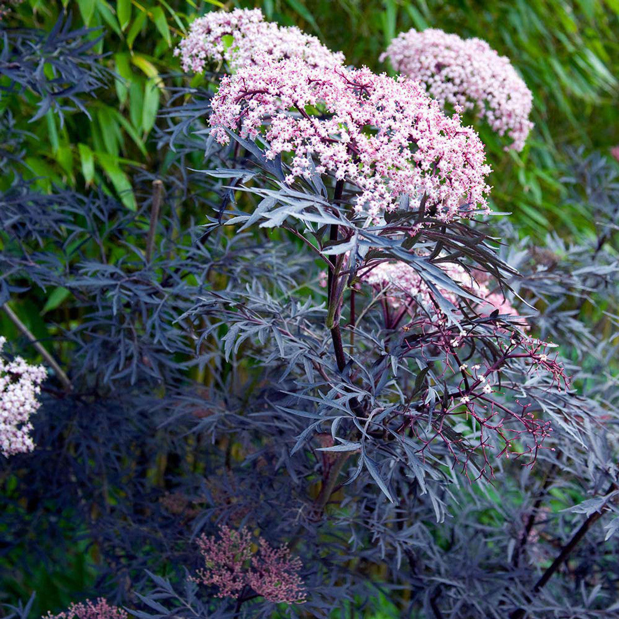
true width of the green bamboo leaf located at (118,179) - 1.6 centimetres
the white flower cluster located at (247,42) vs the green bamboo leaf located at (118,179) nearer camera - the white flower cluster
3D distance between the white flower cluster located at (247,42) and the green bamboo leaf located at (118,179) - 25.6 centimetres
